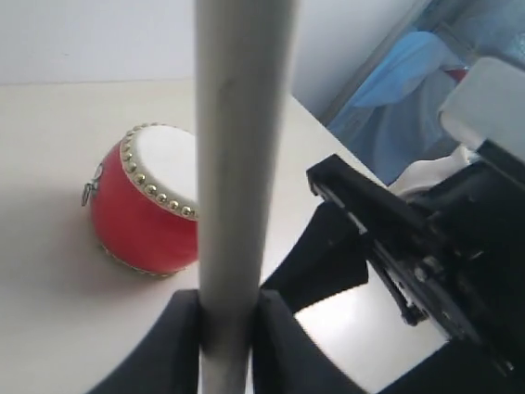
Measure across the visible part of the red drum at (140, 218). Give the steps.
True size: about 13.7 cm
Endpoints: (137, 126), (143, 271)
Size in pixels = sqrt((143 - 137)^2 + (271 - 126)^2) = 145 px
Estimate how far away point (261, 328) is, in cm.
9.9
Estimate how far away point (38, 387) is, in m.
0.33
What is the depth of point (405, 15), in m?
1.39
